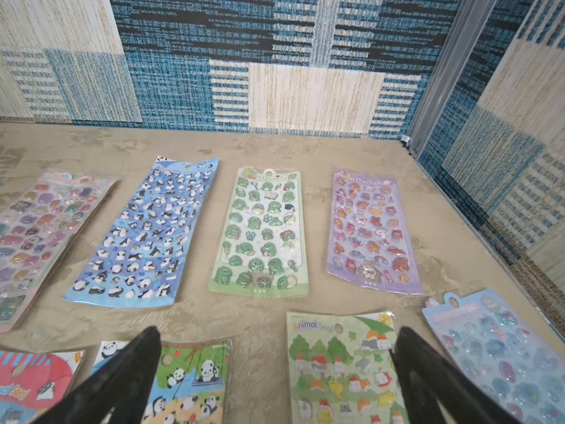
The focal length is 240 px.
| longest side of the blue penguin sheet near (149, 231) | 22.8 centimeters. |
| the blue penguin sheet near (149, 231) depth estimate | 27.5 centimeters. |
| distance from camera to the panda sheet near (193, 382) | 17.7 centimeters. |
| the green animal sheet near (339, 367) observed depth | 19.2 centimeters. |
